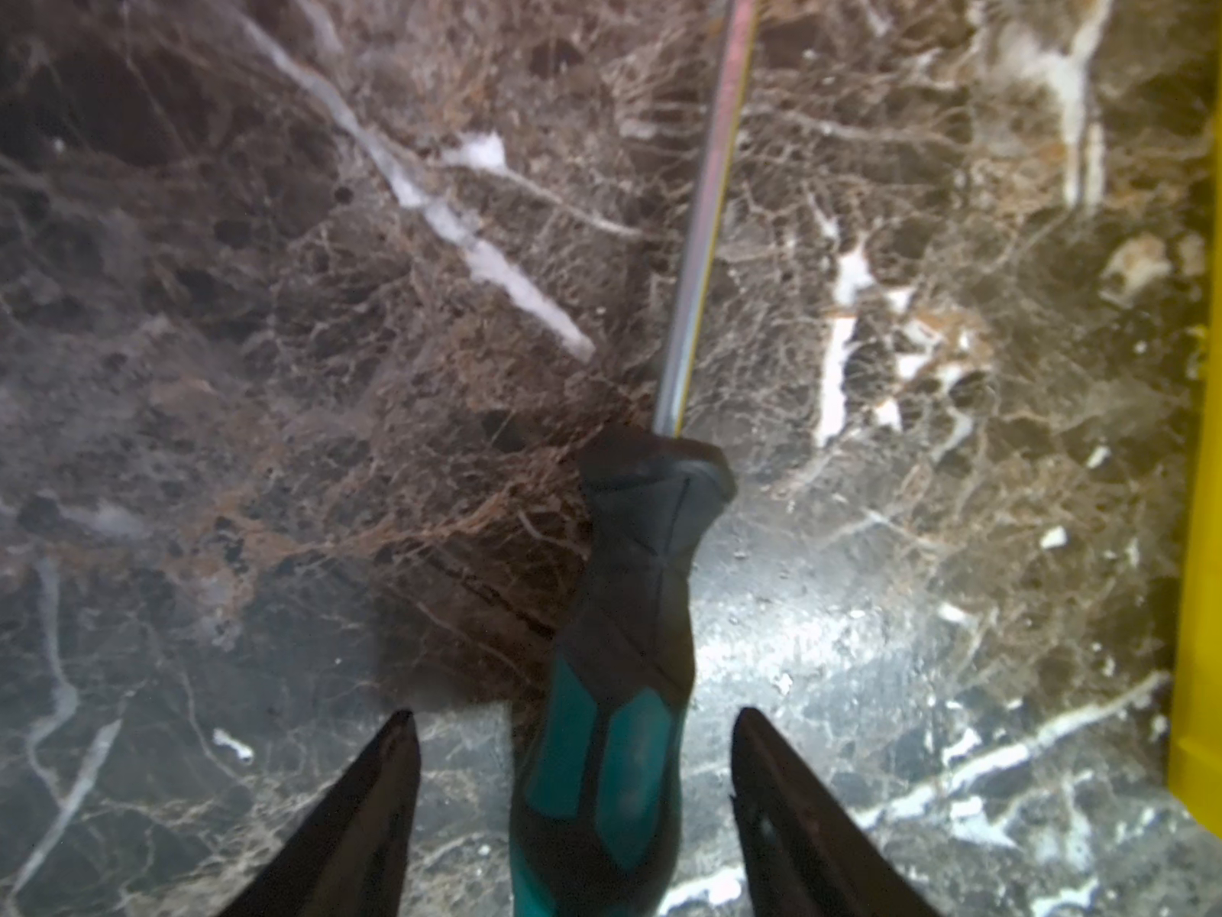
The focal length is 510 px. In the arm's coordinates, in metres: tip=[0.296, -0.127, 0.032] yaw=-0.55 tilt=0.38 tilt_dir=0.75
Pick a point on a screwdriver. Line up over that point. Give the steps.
Screwdriver: at (615, 635)
Spot straight below the gripper: (579, 739)
Offset right in the picture ≈ 0.005 m
Offset up in the picture ≈ 0.023 m
Picture right, in the arm's axes = (cos(yaw), sin(yaw)) = (cos(-0.55), sin(-0.55)) = (0.853, -0.523)
Picture up, in the arm's axes = (-sin(yaw), cos(yaw)) = (0.523, 0.853)
Move = offset right · picture right + offset up · picture up = 0.005 · (0.853, -0.523) + 0.023 · (0.523, 0.853) = (0.016, 0.017) m
Goal = tip + move = (0.296, -0.127) + (0.016, 0.017) = (0.312, -0.110) m
Length of the move = √(0.016² + 0.017²) = 0.023 m
Lined up before moving (within 0.02 m)? 0.023 ≥ 0.02, so no
